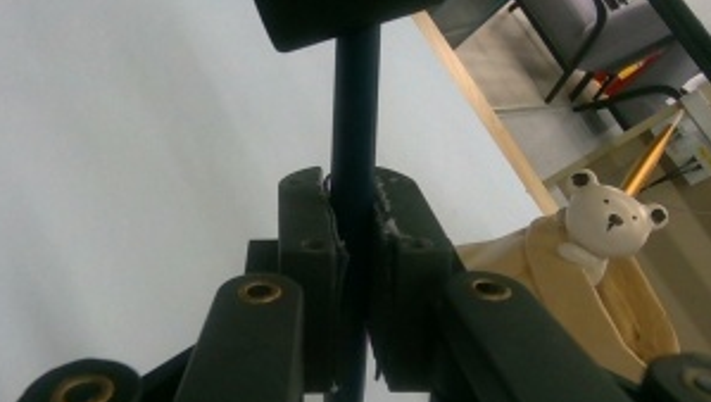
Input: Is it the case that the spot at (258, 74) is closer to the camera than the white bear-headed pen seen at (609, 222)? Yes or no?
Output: no
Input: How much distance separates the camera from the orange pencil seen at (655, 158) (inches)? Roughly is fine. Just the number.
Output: 9
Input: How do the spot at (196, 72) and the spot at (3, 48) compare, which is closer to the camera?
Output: spot at (3, 48)
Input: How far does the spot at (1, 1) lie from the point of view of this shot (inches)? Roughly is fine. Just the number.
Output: 7
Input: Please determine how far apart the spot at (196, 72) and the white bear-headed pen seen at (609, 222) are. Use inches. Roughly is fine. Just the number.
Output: 7
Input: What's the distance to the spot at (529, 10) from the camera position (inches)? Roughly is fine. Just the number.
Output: 127
